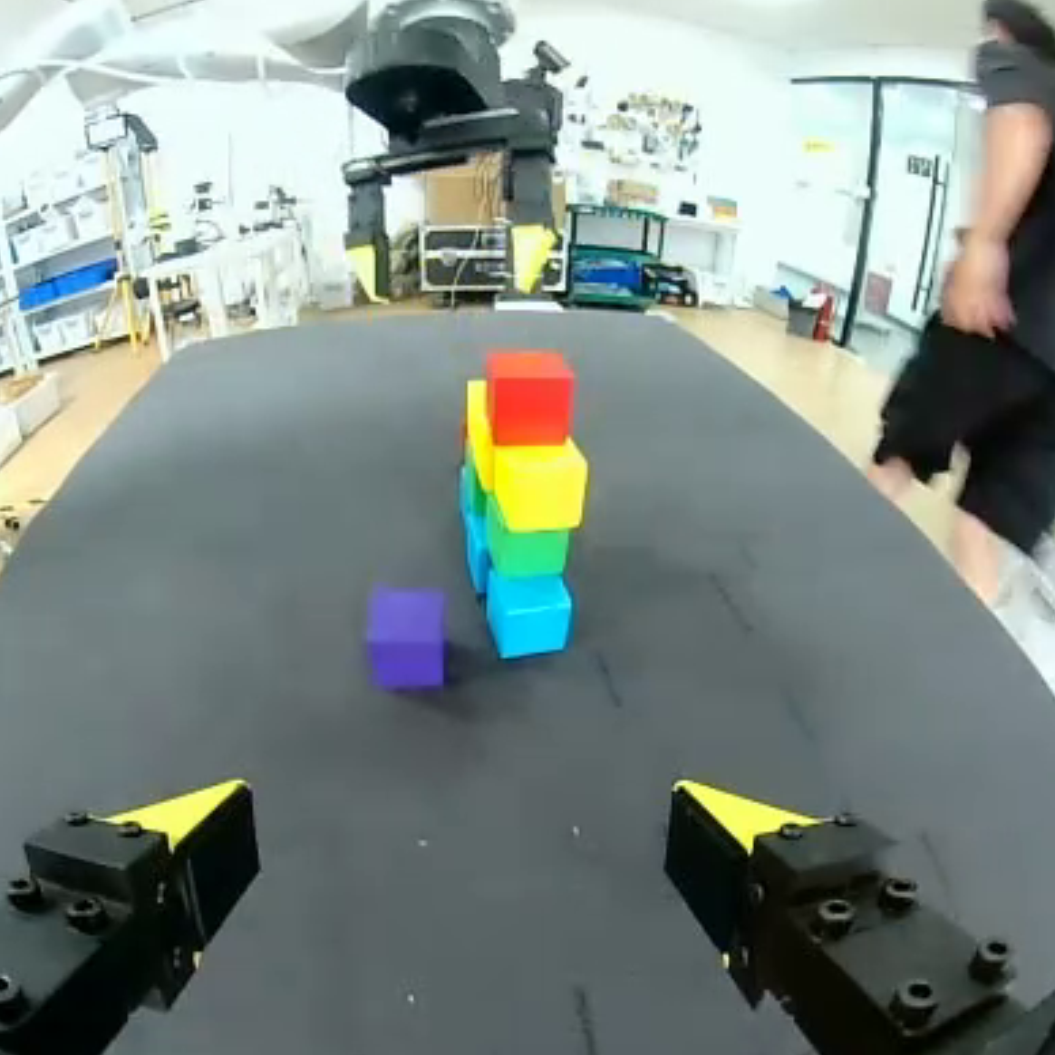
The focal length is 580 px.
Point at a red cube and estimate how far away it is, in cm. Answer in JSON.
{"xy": [528, 379], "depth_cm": 20.4}
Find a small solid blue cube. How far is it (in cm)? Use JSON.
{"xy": [528, 607], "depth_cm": 24.1}
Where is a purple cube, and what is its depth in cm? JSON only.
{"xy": [406, 621], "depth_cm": 23.2}
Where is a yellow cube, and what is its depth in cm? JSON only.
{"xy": [539, 479], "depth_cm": 21.6}
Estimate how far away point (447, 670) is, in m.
0.252
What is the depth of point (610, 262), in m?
3.639
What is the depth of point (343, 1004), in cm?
14.3
